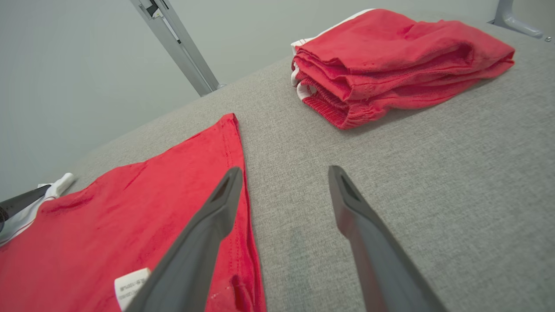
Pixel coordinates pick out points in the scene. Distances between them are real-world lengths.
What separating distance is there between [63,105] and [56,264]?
0.635 meters

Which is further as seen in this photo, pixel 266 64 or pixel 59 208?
pixel 266 64

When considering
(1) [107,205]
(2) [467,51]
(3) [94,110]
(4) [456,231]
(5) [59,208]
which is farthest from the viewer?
(3) [94,110]

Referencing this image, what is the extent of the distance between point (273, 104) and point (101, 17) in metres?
0.563

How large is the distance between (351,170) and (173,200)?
158 mm

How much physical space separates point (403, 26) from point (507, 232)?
22.3 centimetres

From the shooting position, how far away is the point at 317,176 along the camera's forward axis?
0.167 metres

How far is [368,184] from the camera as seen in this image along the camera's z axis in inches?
5.92

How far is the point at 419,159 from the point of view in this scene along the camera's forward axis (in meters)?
0.150

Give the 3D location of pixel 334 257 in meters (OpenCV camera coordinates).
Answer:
(0.034, 0.061, 0.129)

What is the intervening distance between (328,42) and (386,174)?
161 millimetres

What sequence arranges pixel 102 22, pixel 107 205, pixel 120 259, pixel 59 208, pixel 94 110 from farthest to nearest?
pixel 94 110
pixel 102 22
pixel 59 208
pixel 107 205
pixel 120 259

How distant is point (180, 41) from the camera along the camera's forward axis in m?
0.576

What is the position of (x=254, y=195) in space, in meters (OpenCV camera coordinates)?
(-0.018, 0.032, 0.175)

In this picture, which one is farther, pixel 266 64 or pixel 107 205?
pixel 266 64

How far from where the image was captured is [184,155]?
0.774ft

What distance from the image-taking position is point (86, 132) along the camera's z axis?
0.678m

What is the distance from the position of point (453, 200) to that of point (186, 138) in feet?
0.868

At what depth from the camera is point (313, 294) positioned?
12.2cm

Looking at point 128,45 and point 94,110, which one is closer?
point 128,45

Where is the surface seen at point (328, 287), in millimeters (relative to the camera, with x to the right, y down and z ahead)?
(29, 74, 121)

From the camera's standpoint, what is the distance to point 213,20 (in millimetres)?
561

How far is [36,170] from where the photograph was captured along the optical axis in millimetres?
725
